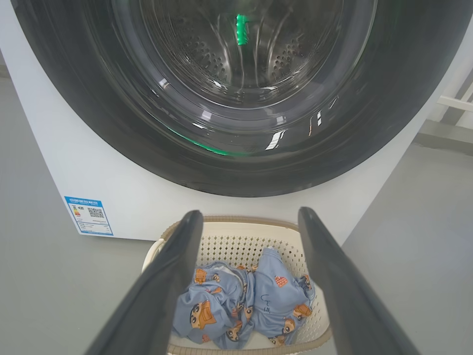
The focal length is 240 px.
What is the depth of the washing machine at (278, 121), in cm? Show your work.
True span ≈ 58.4 cm
Edge pixels: (28, 121), (422, 121)
Apparent span = 422 - 28 = 394 px
Depth = focal length × true span / apparent span = 240 × 58.4 / 394 = 35.6 cm
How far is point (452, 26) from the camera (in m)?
0.243
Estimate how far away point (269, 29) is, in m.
0.324
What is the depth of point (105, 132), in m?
0.324
